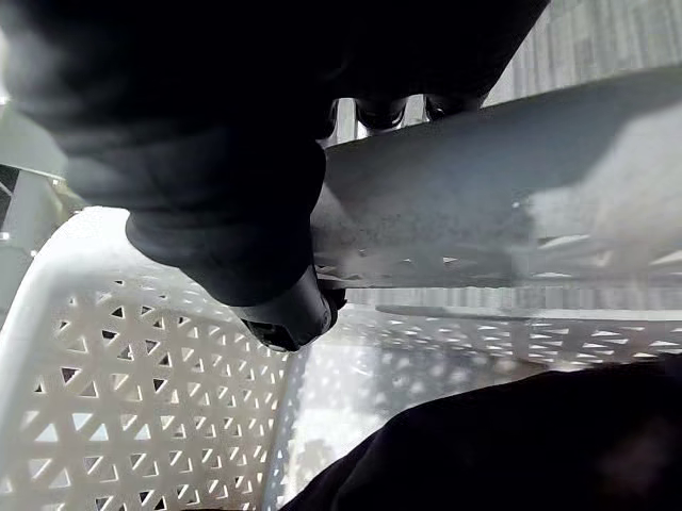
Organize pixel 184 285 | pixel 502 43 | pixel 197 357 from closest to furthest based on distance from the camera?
1. pixel 502 43
2. pixel 184 285
3. pixel 197 357

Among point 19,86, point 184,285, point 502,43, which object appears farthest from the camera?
point 184,285

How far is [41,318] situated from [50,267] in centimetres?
2.3

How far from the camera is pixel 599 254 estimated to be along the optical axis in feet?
0.196

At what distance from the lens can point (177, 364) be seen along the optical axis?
18.1 centimetres

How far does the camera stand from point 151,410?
170mm

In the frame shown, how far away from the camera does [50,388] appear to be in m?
0.131

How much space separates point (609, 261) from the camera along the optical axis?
0.199 feet

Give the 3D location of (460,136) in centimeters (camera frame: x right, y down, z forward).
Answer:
(2.3, -2.4, 5.9)

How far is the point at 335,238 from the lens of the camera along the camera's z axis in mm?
74

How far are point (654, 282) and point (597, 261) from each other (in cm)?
1.5

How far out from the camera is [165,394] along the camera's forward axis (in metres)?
0.176

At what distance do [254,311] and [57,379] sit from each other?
120 mm

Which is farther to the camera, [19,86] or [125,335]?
[125,335]

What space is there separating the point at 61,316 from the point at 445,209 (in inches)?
5.95

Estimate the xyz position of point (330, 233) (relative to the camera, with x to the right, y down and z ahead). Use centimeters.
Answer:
(0.0, -0.8, 7.3)

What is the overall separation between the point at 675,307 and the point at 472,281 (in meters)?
0.114

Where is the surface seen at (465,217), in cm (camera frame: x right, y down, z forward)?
(2.5, -0.9, 6.0)

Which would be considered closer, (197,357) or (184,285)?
(184,285)

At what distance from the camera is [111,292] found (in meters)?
0.142

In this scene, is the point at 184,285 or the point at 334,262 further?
the point at 184,285

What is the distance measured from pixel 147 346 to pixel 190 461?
0.080 metres

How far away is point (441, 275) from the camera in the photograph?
74mm
